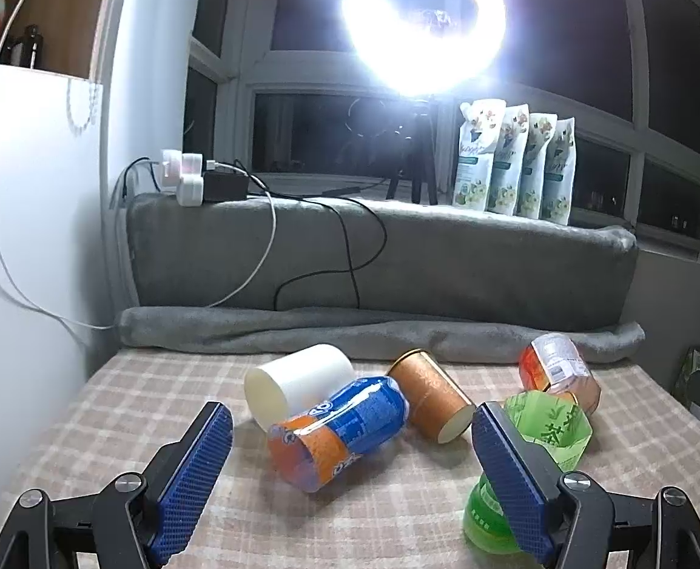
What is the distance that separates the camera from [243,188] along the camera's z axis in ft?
1.623

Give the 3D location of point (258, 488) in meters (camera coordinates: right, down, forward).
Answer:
(-0.076, 0.165, 0.267)

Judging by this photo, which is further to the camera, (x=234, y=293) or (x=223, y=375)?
(x=234, y=293)

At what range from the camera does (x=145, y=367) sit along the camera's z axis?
420 millimetres

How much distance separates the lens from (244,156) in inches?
45.59

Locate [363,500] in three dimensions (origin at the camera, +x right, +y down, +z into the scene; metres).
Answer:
(0.011, 0.172, 0.264)

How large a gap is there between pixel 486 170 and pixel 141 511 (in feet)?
2.258

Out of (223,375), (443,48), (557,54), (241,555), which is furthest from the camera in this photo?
(557,54)

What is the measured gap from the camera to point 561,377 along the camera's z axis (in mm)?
330

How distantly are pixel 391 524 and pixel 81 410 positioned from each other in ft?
1.126

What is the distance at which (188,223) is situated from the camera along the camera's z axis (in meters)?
0.478

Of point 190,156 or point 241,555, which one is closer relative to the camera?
point 241,555

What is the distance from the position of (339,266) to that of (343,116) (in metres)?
0.866

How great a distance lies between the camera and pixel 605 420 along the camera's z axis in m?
0.357

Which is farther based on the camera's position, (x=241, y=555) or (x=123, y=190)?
(x=123, y=190)

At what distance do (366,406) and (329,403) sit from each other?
0.102ft

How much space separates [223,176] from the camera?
47.8cm

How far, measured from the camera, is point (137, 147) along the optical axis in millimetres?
537

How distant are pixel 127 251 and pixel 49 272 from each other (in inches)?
5.29

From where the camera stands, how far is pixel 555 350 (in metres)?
0.371

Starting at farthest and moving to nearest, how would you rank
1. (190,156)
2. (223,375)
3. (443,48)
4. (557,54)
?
(557,54) → (443,48) → (190,156) → (223,375)

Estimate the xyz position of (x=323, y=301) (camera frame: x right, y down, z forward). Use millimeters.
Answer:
(-37, 23, 515)

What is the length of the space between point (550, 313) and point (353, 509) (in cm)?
44.2
